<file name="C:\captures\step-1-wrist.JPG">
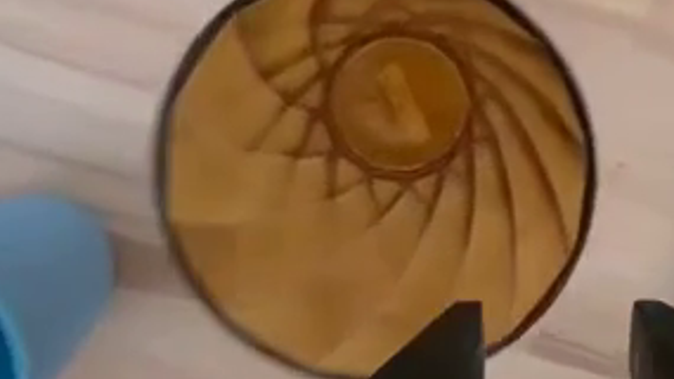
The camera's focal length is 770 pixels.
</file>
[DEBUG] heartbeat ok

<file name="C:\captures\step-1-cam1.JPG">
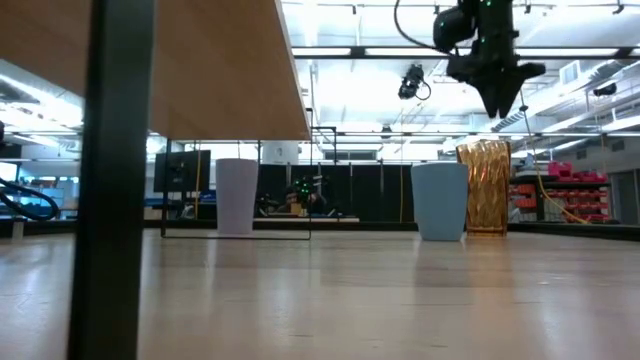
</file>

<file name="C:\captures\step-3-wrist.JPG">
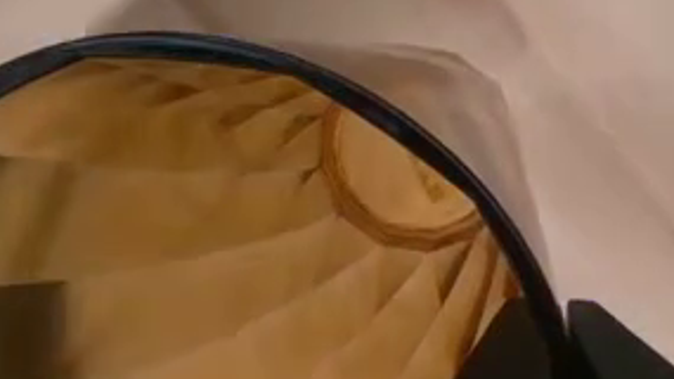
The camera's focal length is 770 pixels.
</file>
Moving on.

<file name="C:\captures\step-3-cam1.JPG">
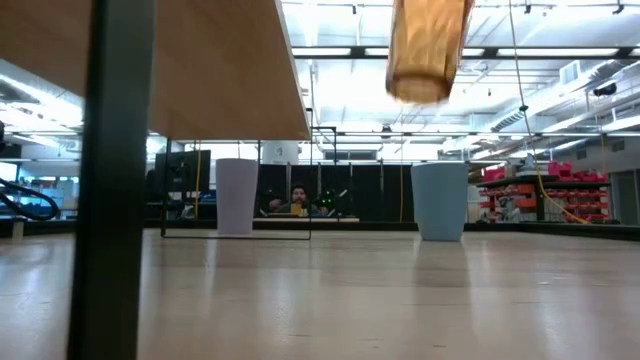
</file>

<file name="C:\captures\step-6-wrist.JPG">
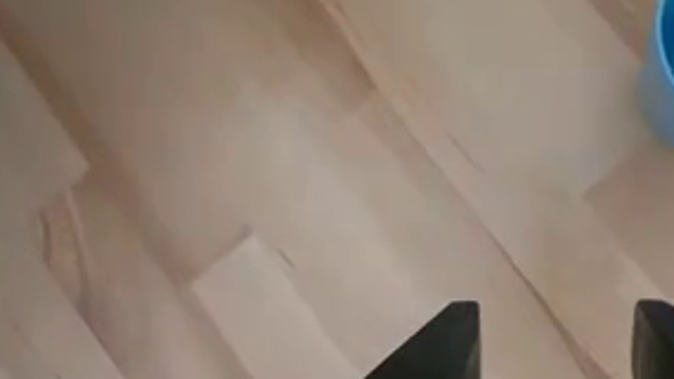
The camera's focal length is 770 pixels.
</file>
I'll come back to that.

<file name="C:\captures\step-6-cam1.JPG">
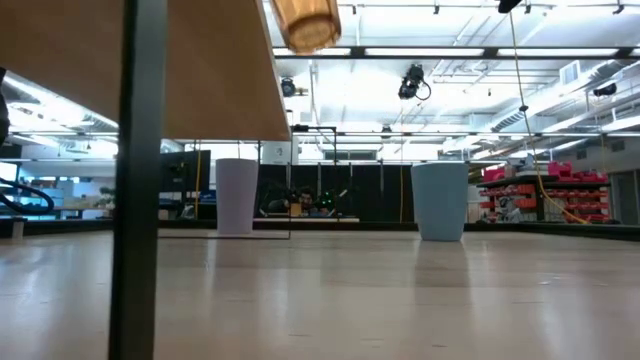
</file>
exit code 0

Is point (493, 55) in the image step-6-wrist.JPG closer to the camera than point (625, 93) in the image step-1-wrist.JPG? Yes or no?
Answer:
no
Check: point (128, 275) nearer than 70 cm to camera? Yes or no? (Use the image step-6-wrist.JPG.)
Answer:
yes
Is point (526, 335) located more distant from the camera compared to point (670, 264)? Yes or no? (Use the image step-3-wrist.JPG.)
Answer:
no
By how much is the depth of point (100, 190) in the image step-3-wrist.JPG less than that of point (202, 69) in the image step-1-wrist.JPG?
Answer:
17.3 cm
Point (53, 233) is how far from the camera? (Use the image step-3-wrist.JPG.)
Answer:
approximately 14.2 cm
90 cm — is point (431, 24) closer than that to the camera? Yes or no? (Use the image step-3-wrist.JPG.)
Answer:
yes
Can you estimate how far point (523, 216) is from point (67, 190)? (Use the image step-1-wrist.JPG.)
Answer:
approximately 18.6 cm
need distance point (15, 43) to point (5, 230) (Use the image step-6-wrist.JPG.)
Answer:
approximately 9.8 cm
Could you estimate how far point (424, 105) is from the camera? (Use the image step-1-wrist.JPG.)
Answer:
approximately 31.2 cm
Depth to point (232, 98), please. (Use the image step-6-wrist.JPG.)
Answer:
approximately 40.8 cm
